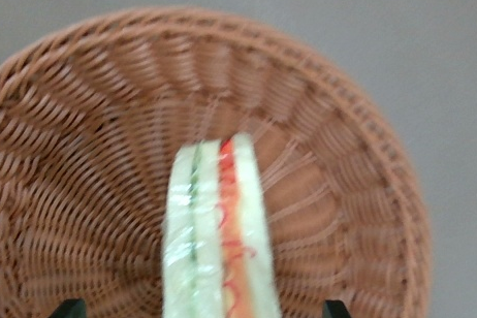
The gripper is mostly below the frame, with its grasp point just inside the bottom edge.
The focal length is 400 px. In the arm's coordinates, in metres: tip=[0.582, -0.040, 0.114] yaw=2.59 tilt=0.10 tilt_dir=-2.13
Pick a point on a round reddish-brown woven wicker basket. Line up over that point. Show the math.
Round reddish-brown woven wicker basket: pixel (40, 200)
Going straight down, the gripper lands at: (207, 305)
Offset right in the picture: about -0.115 m
Offset up in the picture: about 0.032 m
Picture right, in the arm's axes = (cos(yaw), sin(yaw)) = (cos(2.59), sin(2.59)) = (-0.852, 0.524)
Picture up, in the arm's axes = (-sin(yaw), cos(yaw)) = (-0.524, -0.852)
Move = offset right * picture right + offset up * picture up = -0.115 * (-0.852, 0.524) + 0.032 * (-0.524, -0.852) = (0.081, -0.088) m
Goal = tip + move = (0.582, -0.040) + (0.081, -0.088) = (0.663, -0.128) m
Distance to move = sqrt(0.081^2 + (-0.088)^2) = 0.120 m
Lined up before the move (within 0.02 m)? 0.120 >= 0.02, so no
